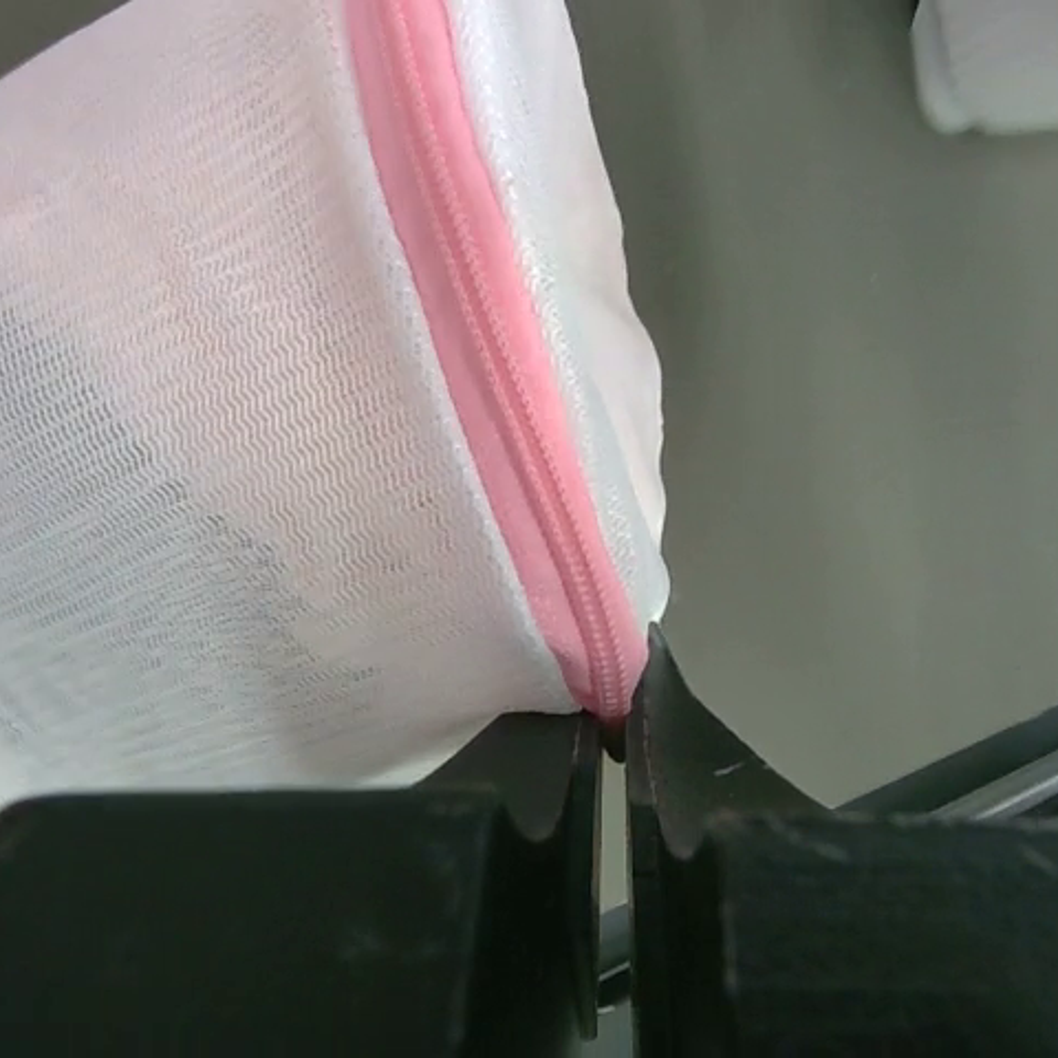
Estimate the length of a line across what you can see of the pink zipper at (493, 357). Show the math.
True size ≈ 1.1 cm
Edges: (445, 372), (542, 342)
Size in the image = √((542 − 445)² + (372 − 342)²) = 102 px
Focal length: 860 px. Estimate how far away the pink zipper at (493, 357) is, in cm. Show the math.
Distance from the camera = focal length × true size / size in the image = 860 × 1.1 / 102 = 9.3 cm
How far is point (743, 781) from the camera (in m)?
0.082
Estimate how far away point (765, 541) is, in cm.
37.8
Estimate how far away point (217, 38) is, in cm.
9.8
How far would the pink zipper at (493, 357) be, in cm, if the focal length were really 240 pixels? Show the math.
Distance from the camera = focal length × true size / size in the image = 240 × 1.1 / 102 = 2.6 cm
